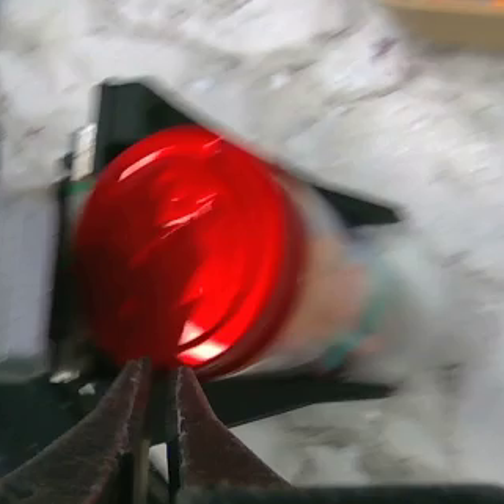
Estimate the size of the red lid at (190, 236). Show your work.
Real size ≈ 5.9 cm
Edge pixels: (171, 366), (207, 130)
Size in the image = sqrt((207 - 171)^2 + (366 - 130)^2) = 239 px
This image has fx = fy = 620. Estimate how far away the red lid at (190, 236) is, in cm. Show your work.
Distance = focal length * real size / size in the image = 620 * 5.9 / 239 = 15.3 cm
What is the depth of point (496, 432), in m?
0.22
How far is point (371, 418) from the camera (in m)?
0.25
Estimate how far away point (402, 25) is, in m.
0.25
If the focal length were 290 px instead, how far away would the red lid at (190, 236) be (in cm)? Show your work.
Distance = focal length * real size / size in the image = 290 * 5.9 / 239 = 7.2 cm
